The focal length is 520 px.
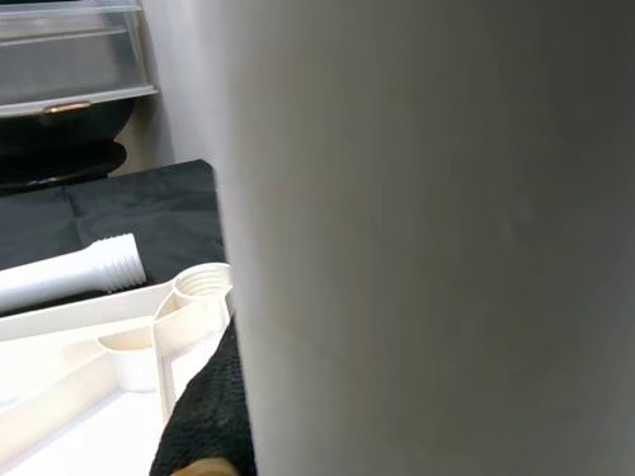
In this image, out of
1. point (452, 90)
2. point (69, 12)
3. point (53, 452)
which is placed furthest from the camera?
point (69, 12)

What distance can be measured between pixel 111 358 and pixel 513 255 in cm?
33.4

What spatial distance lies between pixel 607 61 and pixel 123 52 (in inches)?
34.56

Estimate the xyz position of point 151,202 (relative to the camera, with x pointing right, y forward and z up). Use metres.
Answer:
(-0.195, 0.620, 0.043)

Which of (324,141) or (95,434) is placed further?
(95,434)

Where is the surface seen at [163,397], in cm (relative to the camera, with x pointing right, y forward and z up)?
(-8.9, 30.3, -9.3)

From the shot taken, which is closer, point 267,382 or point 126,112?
point 267,382

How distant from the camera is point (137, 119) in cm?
94.5

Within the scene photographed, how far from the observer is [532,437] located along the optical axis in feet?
0.181

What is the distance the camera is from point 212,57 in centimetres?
5.0

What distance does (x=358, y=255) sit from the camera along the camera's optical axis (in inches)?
1.96

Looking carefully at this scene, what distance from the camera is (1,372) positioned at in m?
0.330

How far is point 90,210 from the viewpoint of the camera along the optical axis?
60.6 cm

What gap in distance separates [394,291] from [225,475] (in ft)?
0.114

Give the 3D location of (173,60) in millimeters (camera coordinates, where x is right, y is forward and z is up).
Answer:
(-205, 746, 256)

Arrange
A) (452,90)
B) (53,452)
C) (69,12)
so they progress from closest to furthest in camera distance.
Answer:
(452,90), (53,452), (69,12)

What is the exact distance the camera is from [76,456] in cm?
28.5

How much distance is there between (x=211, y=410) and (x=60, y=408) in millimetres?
286

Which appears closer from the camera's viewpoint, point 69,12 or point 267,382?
point 267,382

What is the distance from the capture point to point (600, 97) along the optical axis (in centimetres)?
4.0

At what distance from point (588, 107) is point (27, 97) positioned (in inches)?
34.44

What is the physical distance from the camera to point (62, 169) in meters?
0.826
